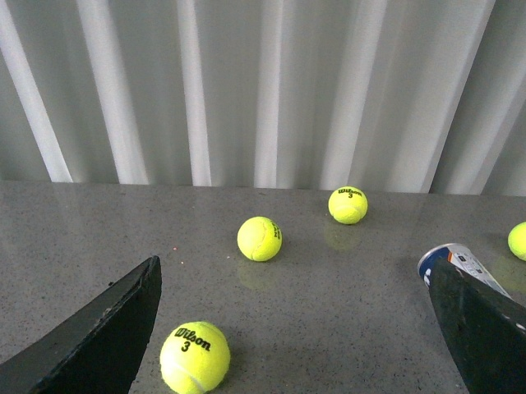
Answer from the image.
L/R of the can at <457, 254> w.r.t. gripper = right
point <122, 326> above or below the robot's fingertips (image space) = below
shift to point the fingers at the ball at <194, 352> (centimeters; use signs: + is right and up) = [-7.3, -20.8]
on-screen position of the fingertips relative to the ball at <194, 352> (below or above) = above
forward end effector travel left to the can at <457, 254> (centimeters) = 24.2
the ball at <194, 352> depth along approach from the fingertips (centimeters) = 11.9
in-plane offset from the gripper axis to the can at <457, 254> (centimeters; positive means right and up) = [23.5, -19.0]
